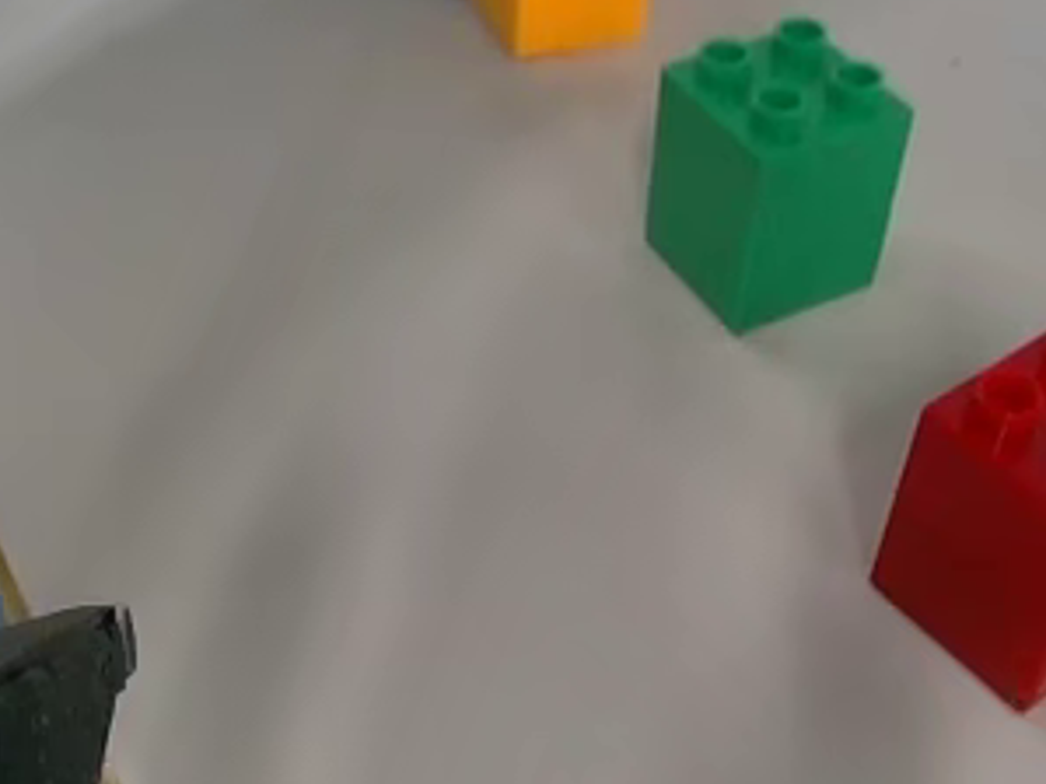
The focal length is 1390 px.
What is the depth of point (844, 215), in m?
0.236
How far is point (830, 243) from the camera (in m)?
0.239
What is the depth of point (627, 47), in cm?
30.2
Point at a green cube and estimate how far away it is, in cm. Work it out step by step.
Location: (785, 134)
Opposite edges: (656, 162), (893, 188)
Apparent size = √((893 - 656)² + (188 - 162)²) = 238 px
True size ≈ 4.0 cm
Depth = focal length · true size / apparent size = 1390 · 4.0 / 238 = 23.4 cm
